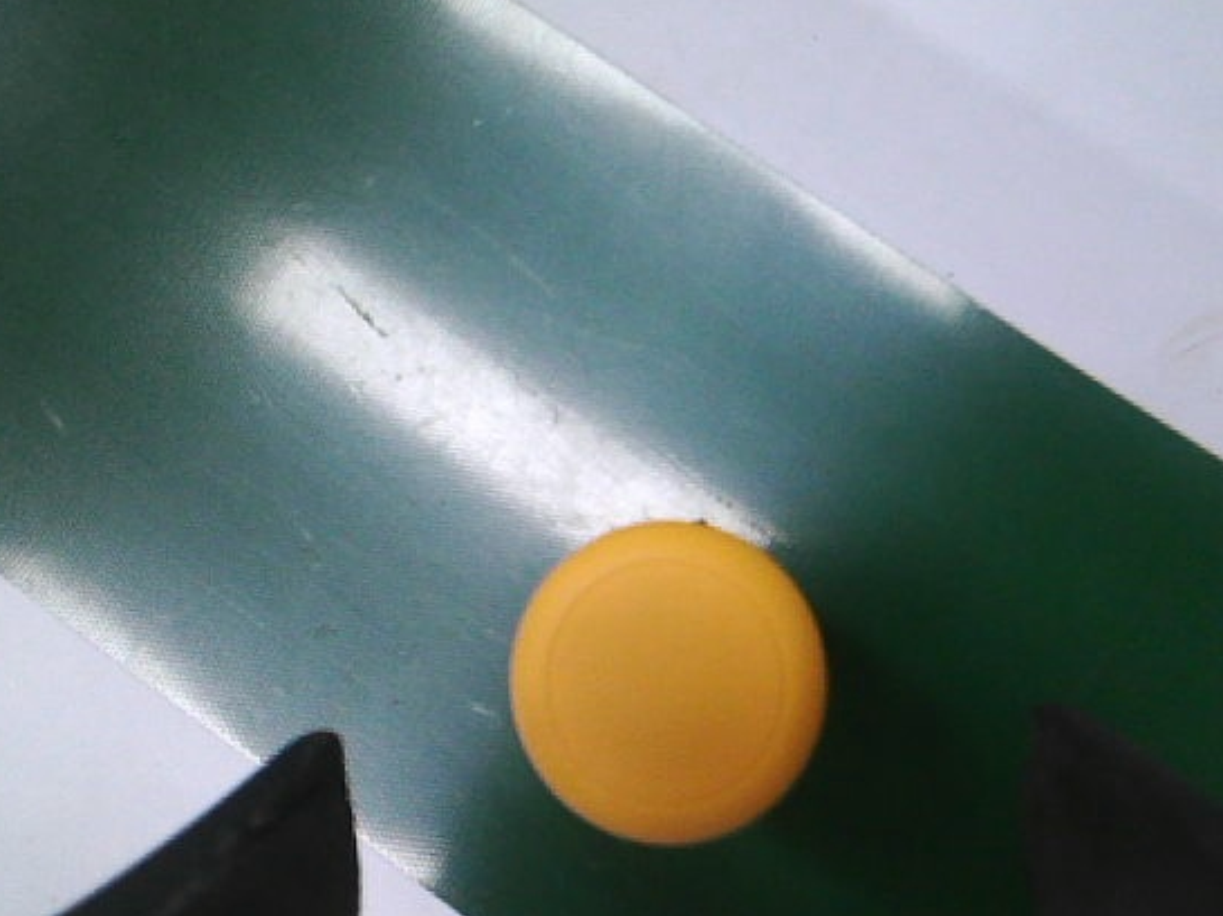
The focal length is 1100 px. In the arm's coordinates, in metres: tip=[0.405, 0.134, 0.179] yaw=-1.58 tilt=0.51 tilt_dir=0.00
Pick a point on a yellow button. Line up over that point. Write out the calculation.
Yellow button: at (668, 655)
Going straight down, the gripper lands at: (706, 782)
Error right in the image ≈ -0.004 m
Error up in the image ≈ 0.016 m
Image right, in the arm's axes = (cos(yaw), sin(yaw)) = (cos(-1.58), sin(-1.58)) = (-0.009, -1.000)
Image up, in the arm's axes = (-sin(yaw), cos(yaw)) = (1.000, -0.009)
Move = error right × image right + error up × image up = -0.004 × (-0.009, -1.000) + 0.016 × (1.000, -0.009) = (0.016, 0.004) m
Goal = tip + move = (0.405, 0.134) + (0.016, 0.004) = (0.421, 0.138) m
Distance to move = √(0.016² + 0.004²) = 0.016 m
Lined up to begin with (within 0.02 m)? 0.016 < 0.02, so yes
